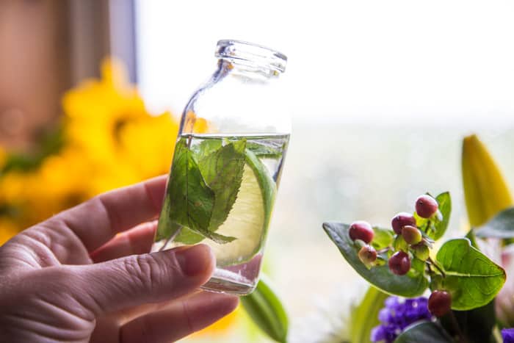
1. What is the distance between the berry cluster at (404, 246) and the lime wedge at (247, 216), measured point to point, in cm? Leave out the unit.
7
2. Quick one: depth of the clear glass bottle at (228, 164), in cm? Leave out the unit.
41
3. Quick one: depth of the lime wedge at (247, 216), in cm? Leave out the unit.
42
4. Could you estimate how far the green mint leaf at (187, 198) is from the camera, in cm? Leave out the unit.
41
5. I'd like the distance from the camera to the point at (78, 282). Report lengths in cm. Leave out the unit.
40
6. As seen in the photo, which lies farther from the camera: the point at (88, 227) or the berry cluster at (404, 246)?
point at (88, 227)
7. I want to know how far the point at (461, 269) is from the camera. Report lengths in cm. Leave out the unit.
39
